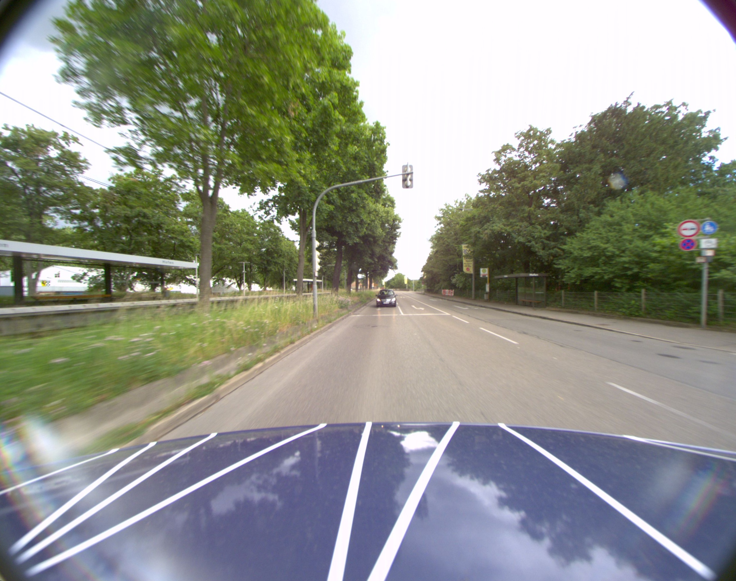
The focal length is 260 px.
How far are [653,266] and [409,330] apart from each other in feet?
36.0

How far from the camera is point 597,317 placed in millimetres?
12721

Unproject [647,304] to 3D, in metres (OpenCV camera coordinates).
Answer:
(11.50, 0.47, 10.68)

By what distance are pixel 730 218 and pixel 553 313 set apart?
7.39 metres

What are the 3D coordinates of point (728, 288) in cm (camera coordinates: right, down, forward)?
(1157, -17, 833)

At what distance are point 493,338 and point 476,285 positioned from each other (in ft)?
91.8

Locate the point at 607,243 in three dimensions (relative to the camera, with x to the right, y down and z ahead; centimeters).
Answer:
(1227, -257, 1331)

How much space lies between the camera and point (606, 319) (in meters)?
11.9

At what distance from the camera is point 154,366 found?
3.68 metres

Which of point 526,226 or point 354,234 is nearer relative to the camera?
point 354,234

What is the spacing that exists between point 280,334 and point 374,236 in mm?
15787

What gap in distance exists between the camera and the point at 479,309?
19.7 metres

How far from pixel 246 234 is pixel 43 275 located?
2253cm

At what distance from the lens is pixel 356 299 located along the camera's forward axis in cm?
2528

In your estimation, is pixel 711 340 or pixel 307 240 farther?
pixel 307 240

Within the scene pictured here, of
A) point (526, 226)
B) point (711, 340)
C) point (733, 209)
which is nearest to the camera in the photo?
point (711, 340)

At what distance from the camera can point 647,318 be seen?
1059 cm

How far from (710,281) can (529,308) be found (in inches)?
379

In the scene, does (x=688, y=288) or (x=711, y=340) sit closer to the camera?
(x=711, y=340)

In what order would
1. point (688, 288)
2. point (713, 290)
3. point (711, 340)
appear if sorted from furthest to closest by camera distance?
point (688, 288) → point (713, 290) → point (711, 340)

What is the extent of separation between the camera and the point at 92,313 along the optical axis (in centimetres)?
1381

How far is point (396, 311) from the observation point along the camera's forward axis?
1861 cm

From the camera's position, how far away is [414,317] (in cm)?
1475
